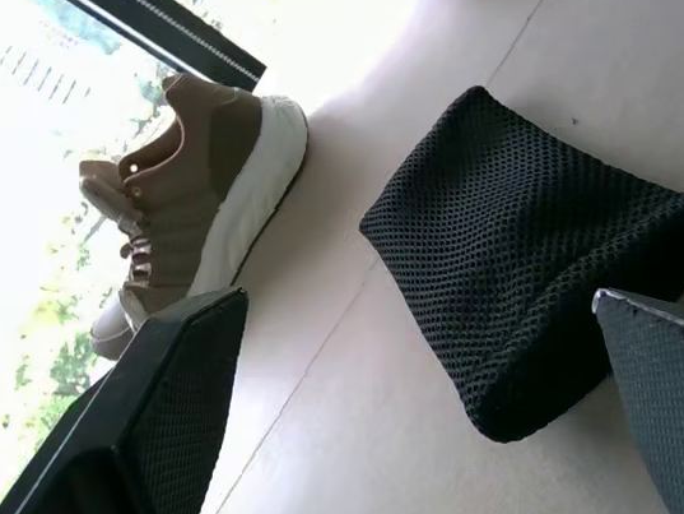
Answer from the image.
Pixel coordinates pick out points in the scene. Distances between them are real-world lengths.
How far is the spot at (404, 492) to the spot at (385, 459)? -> That's roughly 0.017 m.
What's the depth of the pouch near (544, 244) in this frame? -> It's roughly 0.151 m from the lens.
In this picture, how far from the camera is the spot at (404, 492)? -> I'd say 0.182 m.
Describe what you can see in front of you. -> A brown shoe with a white sole and a black mesh pouch are on a pale tiled floor. Bright light and greenery show through what looks like glass on the left, and your two dark gripper fingers reach in from the lower edges.
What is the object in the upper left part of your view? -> It is a brown sneaker with a white sole.
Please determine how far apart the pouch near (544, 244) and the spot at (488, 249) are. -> roughly 0.021 m
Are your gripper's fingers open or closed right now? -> They are open, with a wide gap between them.
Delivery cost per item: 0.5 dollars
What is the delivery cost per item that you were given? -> 0.5 dollars
